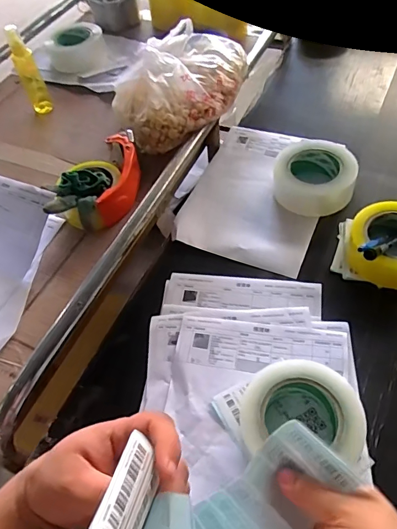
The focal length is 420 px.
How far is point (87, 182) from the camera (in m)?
0.61
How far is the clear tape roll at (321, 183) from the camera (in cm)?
65.8
